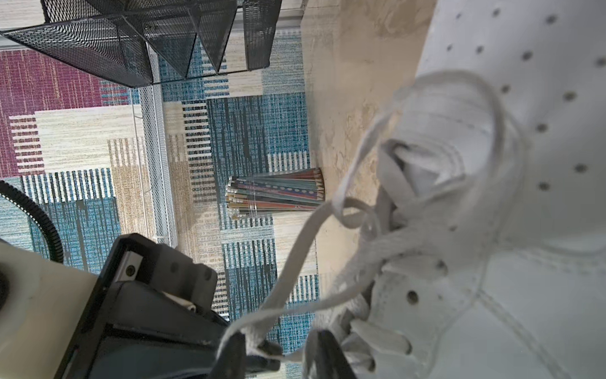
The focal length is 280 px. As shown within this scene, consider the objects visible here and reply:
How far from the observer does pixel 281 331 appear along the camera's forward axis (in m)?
0.81

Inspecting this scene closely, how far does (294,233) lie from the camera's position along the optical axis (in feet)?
2.55

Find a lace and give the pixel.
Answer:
(300, 251)

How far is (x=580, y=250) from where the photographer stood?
0.07 m

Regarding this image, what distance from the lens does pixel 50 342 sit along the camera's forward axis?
0.12 metres

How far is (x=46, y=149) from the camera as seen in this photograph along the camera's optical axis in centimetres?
64.7

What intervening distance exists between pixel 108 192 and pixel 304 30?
1.959 feet

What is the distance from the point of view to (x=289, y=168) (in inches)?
29.69

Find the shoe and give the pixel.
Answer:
(558, 241)

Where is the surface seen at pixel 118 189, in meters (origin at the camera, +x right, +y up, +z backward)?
(-0.470, 0.000, -0.685)

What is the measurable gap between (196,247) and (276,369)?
2.240 ft

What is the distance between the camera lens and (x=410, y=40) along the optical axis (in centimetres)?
21.7

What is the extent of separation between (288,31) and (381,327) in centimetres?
74.0

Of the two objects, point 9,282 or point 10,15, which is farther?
point 10,15

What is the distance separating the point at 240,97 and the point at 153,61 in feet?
0.71

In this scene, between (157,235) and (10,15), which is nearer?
(10,15)

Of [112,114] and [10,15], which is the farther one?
[112,114]

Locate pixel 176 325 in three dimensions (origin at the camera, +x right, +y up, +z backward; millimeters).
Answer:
(-59, -59, -129)

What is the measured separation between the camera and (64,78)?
63.4 centimetres
